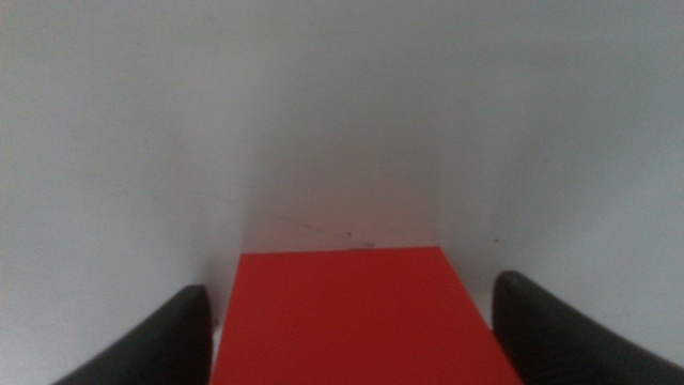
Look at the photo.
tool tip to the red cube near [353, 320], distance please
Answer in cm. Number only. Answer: 2.7
